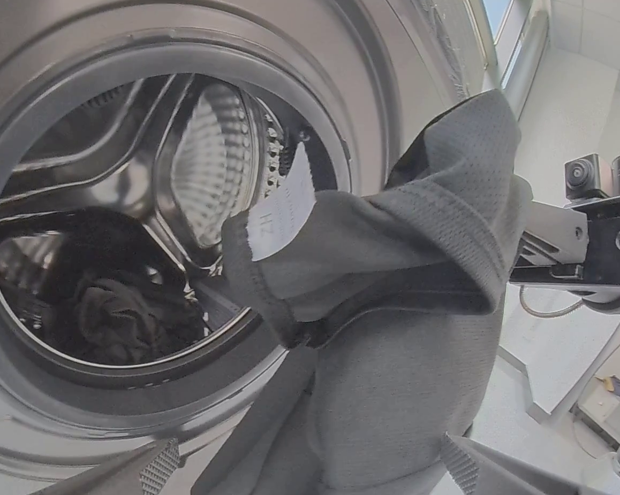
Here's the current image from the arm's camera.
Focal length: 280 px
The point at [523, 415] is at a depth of 1.252 m.
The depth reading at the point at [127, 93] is 0.325 m.
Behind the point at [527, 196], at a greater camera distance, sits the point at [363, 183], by 0.183 m.
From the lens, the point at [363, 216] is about 0.084 m away.
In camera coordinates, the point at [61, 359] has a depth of 0.185 m.
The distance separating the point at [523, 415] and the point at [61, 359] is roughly 2.098 m.
